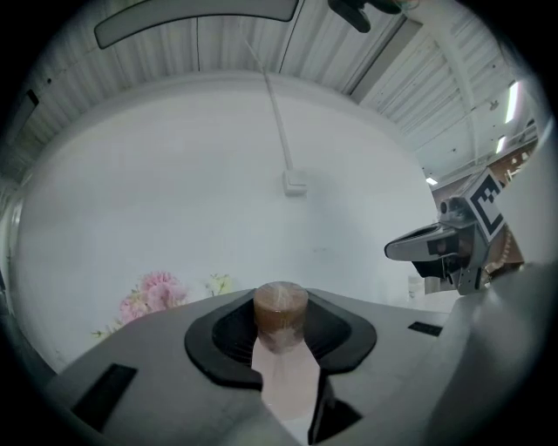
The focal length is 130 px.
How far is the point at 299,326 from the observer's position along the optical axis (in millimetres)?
78

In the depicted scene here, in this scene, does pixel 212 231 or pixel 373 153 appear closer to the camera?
pixel 212 231

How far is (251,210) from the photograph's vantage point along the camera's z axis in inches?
17.92

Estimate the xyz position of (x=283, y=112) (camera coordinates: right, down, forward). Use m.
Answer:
(0.028, -0.651, 0.637)

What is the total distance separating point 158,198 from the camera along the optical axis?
37.6 cm

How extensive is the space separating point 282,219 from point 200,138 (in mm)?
514

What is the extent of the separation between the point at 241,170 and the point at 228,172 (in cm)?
4.8

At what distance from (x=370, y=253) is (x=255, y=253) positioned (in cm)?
53.9

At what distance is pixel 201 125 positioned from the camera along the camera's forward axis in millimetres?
489

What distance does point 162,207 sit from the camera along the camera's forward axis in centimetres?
37.5

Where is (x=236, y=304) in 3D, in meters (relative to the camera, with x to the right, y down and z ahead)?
(-0.026, 0.050, 0.072)

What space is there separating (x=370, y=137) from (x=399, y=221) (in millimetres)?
730

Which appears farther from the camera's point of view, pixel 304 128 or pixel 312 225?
pixel 304 128

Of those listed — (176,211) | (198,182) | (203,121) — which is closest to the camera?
(176,211)

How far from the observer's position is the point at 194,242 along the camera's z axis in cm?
38.2

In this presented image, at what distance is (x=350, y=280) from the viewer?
48.8cm

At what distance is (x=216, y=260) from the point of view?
1.271ft

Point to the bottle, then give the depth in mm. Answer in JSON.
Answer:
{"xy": [281, 311], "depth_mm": 71}
